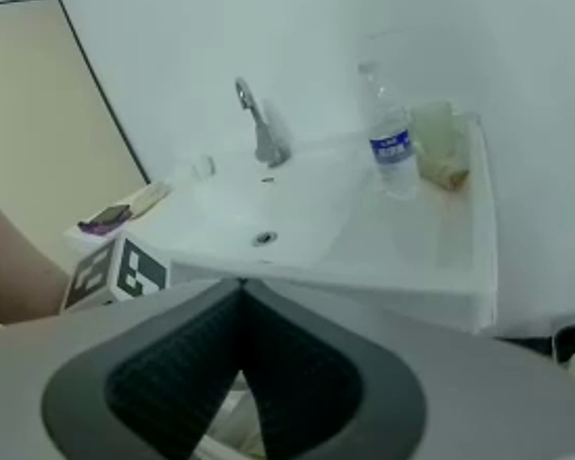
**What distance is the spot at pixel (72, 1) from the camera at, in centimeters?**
99.3 centimeters.

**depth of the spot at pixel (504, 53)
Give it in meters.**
0.514 meters.

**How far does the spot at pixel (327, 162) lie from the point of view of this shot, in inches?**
30.8 inches.

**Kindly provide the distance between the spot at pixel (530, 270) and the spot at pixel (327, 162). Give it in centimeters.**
61.4 centimeters.

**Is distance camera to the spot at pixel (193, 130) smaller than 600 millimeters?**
No.

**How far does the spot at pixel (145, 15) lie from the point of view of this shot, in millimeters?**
862 millimeters.

